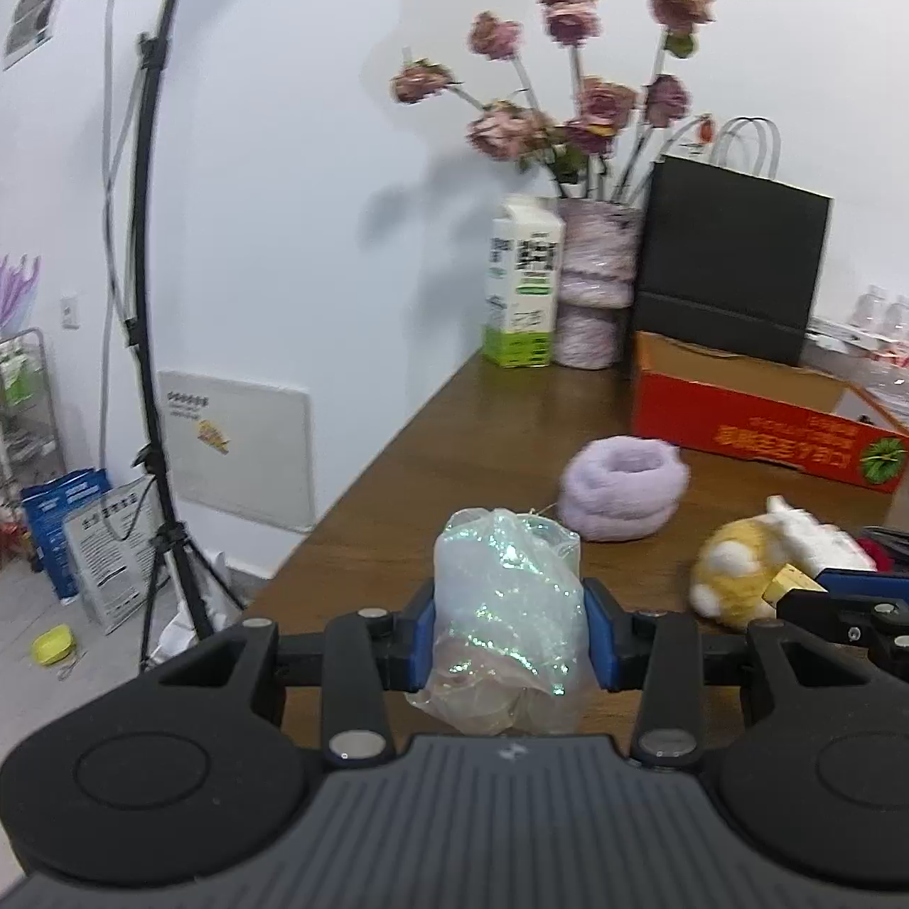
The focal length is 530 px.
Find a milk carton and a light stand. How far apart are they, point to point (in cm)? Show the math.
Milk carton: pixel (522, 281), depth ≈ 66.2 cm
Light stand: pixel (175, 544), depth ≈ 69.3 cm
Offset in the image plane ≈ 64.7 cm
Depth offset = 69.3 − 66.2 = 3.1 cm
Straight-line distance = √(offset in the image plane² + depth offset²) = √(64.7² + 3.1²) = 64.8 cm
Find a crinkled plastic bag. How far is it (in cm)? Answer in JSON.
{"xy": [510, 631], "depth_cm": 12.1}
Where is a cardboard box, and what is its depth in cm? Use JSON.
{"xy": [723, 404], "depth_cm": 49.3}
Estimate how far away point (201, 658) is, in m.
0.08
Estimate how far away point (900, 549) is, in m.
0.31
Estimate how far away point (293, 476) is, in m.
1.05
